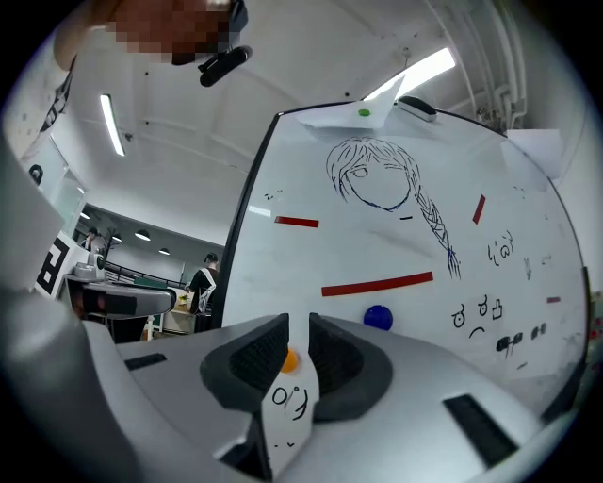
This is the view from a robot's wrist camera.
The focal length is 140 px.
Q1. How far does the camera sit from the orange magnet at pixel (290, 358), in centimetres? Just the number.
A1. 12

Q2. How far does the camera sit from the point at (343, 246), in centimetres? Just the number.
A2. 16

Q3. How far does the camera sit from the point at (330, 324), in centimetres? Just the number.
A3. 9

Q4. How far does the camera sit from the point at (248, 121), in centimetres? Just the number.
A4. 191

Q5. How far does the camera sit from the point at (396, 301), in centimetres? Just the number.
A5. 13

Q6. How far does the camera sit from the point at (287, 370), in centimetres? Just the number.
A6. 12

